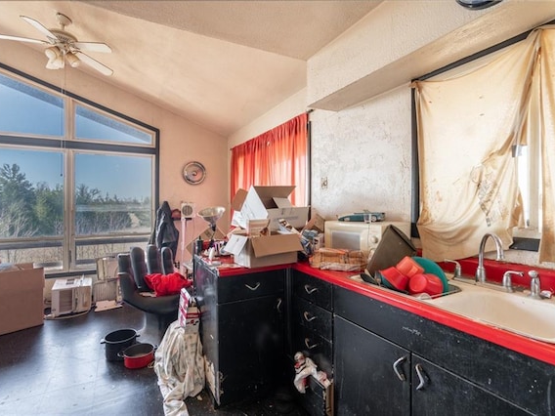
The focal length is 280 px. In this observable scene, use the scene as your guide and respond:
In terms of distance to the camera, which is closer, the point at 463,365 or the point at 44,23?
the point at 463,365

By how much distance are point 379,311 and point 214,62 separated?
2469mm

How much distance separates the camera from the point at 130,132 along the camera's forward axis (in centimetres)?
420

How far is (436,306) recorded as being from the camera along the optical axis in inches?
43.0

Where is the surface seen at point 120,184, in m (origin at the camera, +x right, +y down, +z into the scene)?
(-2.39, -0.37, 4.12)

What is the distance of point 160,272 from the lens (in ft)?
10.5

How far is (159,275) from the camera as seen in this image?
9.06ft

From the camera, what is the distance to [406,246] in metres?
1.65

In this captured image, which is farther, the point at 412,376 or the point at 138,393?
the point at 138,393

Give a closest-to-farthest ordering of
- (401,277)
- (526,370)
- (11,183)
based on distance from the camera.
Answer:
1. (526,370)
2. (401,277)
3. (11,183)

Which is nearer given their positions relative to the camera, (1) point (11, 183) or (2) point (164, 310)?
(2) point (164, 310)

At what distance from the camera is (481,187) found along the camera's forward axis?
56.3 inches

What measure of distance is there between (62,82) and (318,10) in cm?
394

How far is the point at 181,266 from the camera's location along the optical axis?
4175 mm

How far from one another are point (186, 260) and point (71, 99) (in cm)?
281

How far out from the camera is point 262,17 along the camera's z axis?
1.54m

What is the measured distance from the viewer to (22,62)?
3.54 m

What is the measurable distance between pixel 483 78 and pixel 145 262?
3.04 m

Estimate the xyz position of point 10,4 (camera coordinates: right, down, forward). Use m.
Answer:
(-2.65, -2.02, 2.64)

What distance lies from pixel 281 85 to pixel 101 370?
9.65ft

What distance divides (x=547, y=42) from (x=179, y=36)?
7.82 feet

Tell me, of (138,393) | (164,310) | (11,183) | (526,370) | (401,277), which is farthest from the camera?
(11,183)

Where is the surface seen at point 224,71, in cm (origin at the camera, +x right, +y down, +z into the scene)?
(-52, -132, 267)
